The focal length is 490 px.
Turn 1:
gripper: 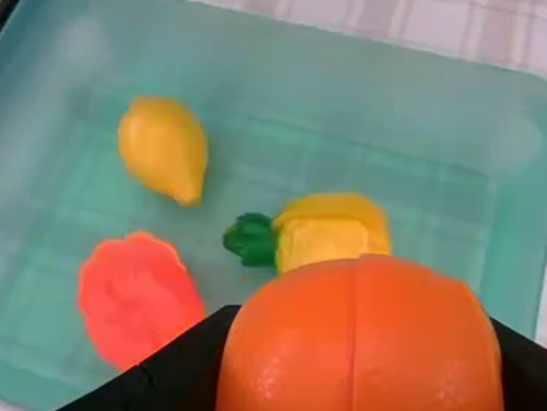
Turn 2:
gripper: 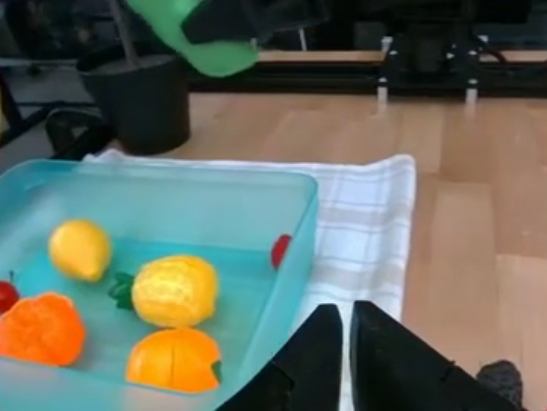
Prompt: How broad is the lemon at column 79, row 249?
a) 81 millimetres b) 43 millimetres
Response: b

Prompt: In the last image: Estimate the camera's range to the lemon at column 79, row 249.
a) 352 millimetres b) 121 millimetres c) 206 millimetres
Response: a

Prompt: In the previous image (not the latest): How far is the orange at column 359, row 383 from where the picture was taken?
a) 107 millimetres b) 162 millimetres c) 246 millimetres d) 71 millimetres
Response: d

